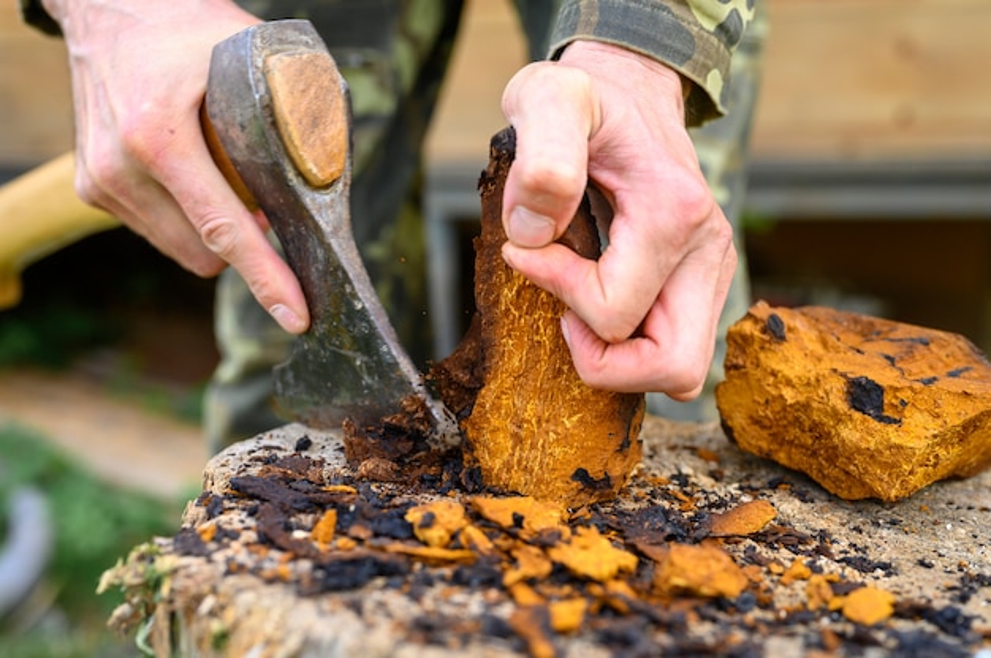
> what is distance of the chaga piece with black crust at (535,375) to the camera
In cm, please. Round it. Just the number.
58
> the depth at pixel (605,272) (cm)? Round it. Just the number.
53
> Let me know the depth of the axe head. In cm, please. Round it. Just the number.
60
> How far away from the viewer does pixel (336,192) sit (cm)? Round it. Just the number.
60
